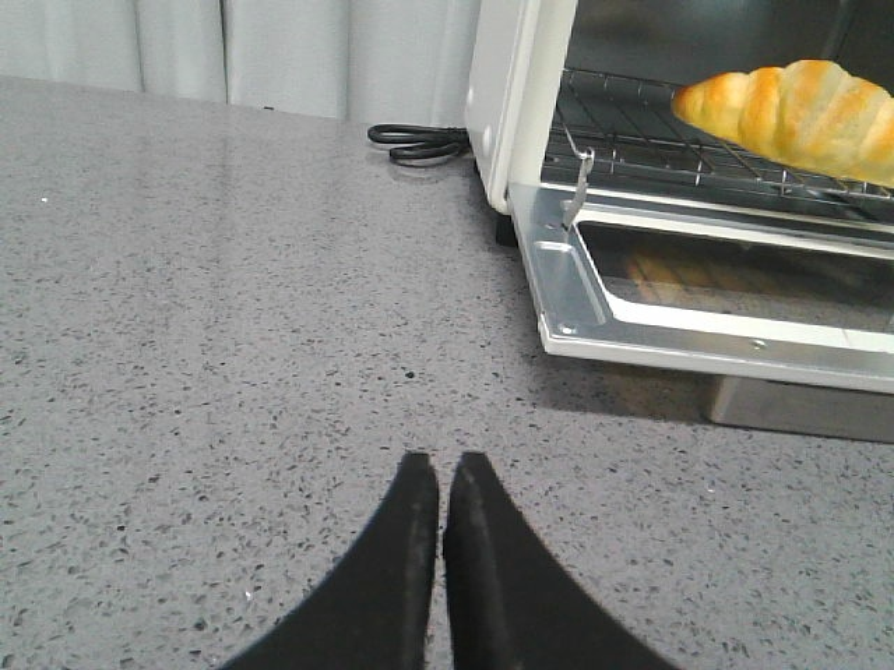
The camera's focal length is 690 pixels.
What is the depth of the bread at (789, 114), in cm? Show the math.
Real size ≈ 5.3 cm
Edge pixels: (778, 164), (802, 60)
Size in pixels = sqrt((802 - 778)^2 + (164 - 60)^2) = 107 px
Depth = focal length * real size / size in pixels = 690 * 5.3 / 107 = 34.2 cm
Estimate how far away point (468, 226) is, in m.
0.43
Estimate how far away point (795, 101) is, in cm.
34.4
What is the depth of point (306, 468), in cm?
22.1
